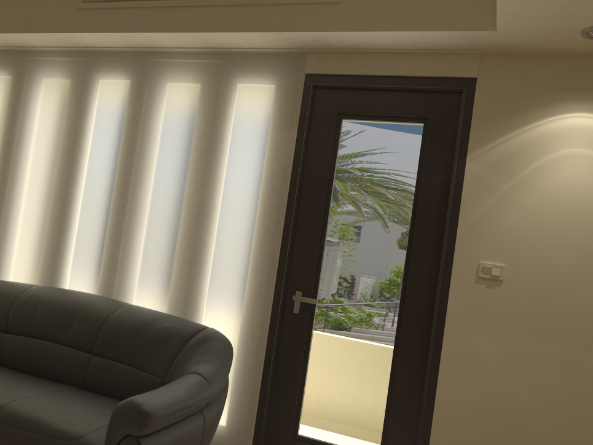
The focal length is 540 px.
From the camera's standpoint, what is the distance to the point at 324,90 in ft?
10.9

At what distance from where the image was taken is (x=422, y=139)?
10.2ft

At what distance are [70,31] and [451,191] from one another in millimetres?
2681

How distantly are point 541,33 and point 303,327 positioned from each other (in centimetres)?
201

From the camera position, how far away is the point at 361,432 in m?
3.09

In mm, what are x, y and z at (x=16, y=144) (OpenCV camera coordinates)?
(-2088, -585, 4085)

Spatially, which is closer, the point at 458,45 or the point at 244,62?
the point at 458,45

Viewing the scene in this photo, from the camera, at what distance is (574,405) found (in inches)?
106

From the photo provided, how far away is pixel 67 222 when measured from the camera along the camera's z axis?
3854 millimetres

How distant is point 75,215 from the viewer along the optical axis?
12.6 ft

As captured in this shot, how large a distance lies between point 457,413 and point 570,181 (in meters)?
1.34

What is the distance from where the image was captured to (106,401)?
9.48ft

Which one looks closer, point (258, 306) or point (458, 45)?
point (458, 45)

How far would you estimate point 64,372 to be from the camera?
10.4ft

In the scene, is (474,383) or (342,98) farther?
(342,98)

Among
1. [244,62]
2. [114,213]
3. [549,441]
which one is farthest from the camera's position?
[114,213]

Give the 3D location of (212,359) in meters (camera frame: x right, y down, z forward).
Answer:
(-0.46, 0.75, 2.99)

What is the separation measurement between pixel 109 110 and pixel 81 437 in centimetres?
225

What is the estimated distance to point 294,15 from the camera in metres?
3.09

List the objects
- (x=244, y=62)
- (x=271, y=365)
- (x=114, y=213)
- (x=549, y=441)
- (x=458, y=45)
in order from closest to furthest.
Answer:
(x=549, y=441), (x=458, y=45), (x=271, y=365), (x=244, y=62), (x=114, y=213)

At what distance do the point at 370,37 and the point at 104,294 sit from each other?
2370mm

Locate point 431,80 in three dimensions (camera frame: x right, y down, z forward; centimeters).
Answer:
(76, -81, 309)

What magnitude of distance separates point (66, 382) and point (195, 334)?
81 centimetres
